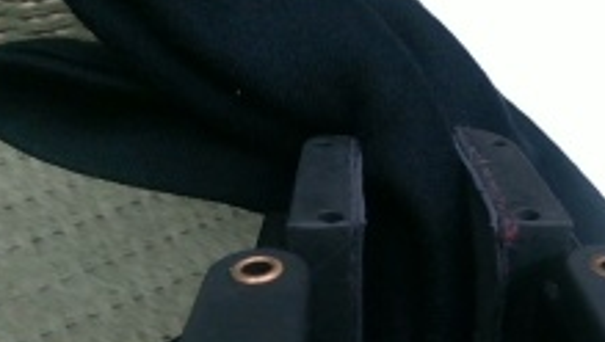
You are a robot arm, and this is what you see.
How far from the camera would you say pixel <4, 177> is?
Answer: Roughly 324 mm
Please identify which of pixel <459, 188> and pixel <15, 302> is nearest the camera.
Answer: Pixel <459, 188>
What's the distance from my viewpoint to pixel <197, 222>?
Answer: Roughly 312 mm
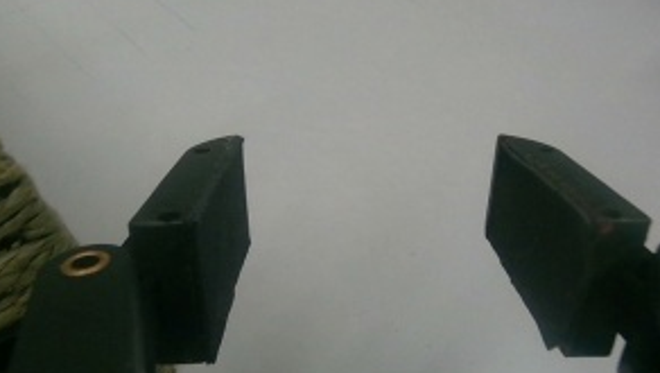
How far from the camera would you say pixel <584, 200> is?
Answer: Roughly 81 mm
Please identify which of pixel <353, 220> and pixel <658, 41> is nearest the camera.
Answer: Pixel <353, 220>
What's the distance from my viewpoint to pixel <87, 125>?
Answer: Roughly 224 mm
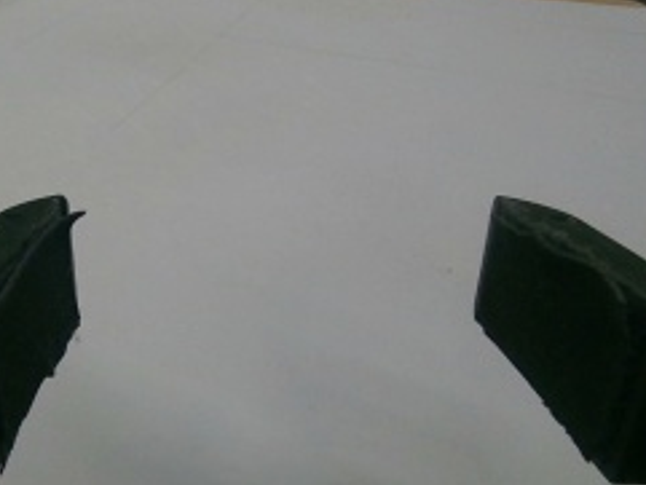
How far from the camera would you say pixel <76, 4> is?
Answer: Roughly 409 mm
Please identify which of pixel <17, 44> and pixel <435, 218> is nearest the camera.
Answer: Pixel <435, 218>
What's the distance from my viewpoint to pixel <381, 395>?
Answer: Roughly 181 mm
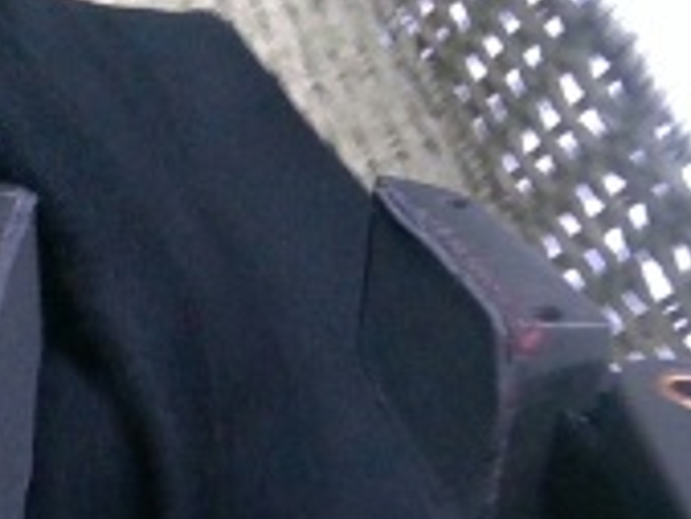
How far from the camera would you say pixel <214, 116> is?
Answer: Roughly 222 mm
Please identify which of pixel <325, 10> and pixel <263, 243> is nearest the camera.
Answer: Pixel <263, 243>
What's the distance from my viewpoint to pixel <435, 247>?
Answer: Roughly 96 mm
